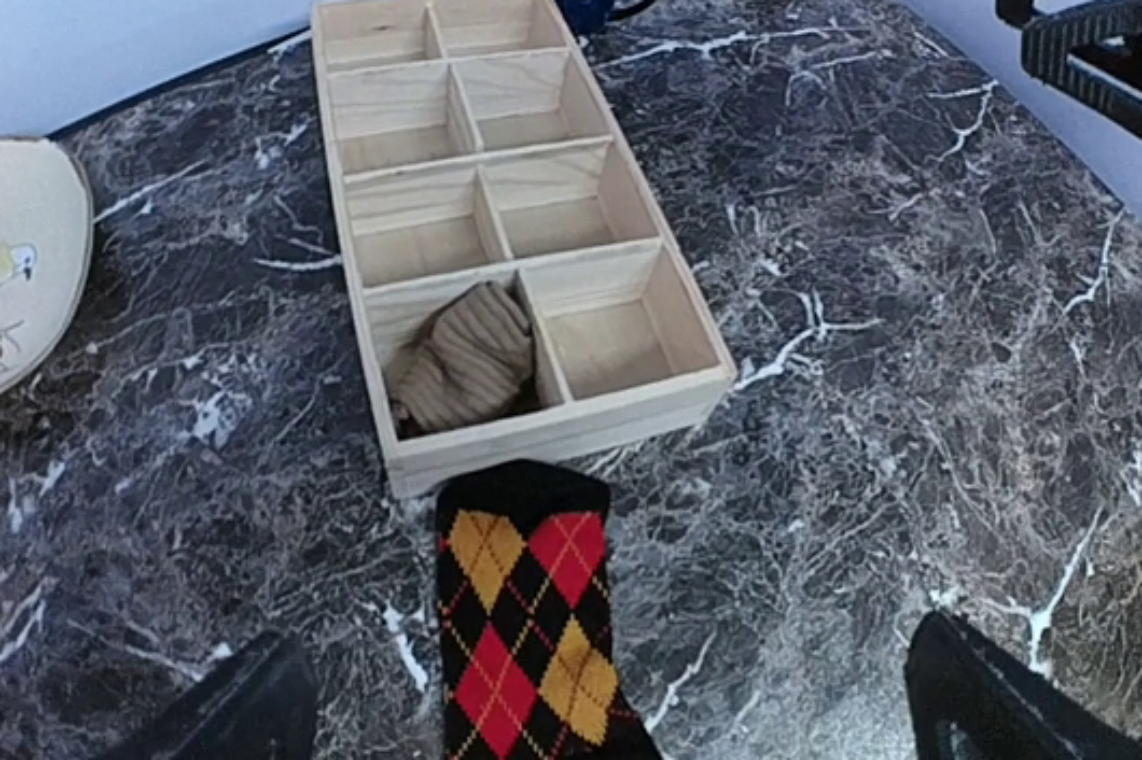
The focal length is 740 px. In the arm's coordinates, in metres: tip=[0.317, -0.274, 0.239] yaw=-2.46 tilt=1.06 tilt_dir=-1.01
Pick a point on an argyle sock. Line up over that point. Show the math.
Argyle sock: at (544, 724)
Spot straight below the gripper: (501, 724)
Gap right in the image ≈ 0.018 m
Gap up in the image ≈ 0.000 m
Image right, in the arm's axes = (cos(yaw), sin(yaw)) = (cos(-2.46), sin(-2.46)) = (-0.777, -0.630)
Image up, in the arm's axes = (-sin(yaw), cos(yaw)) = (0.630, -0.777)
Move = gap right × image right + gap up × image up = 0.018 × (-0.777, -0.630) + 0.000 × (0.630, -0.777) = (-0.014, -0.011) m
New position = tip + move = (0.317, -0.274) + (-0.014, -0.011) = (0.303, -0.285) m
Distance to move = √((-0.014)² + (-0.011)²) = 0.018 m
Lined up before the move (within 0.02 m)? 0.018 < 0.02, so yes
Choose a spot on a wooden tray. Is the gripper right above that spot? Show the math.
Wooden tray: at (481, 164)
Spot straight below the gripper: (501, 724)
Gap right in the image ≈ -0.027 m
Gap up in the image ≈ 0.268 m
Image right, in the arm's axes = (cos(yaw), sin(yaw)) = (cos(-2.46), sin(-2.46)) = (-0.777, -0.630)
Image up, in the arm's axes = (-sin(yaw), cos(yaw)) = (0.630, -0.777)
Move = gap right × image right + gap up × image up = -0.027 × (-0.777, -0.630) + 0.268 × (0.630, -0.777) = (0.190, -0.191) m
New position = tip + move = (0.317, -0.274) + (0.190, -0.191) = (0.507, -0.465) m
Distance to move = √(0.190² + (-0.191)²) = 0.269 m
Lined up (within 0.02 m)? 0.269 ≥ 0.02, so no
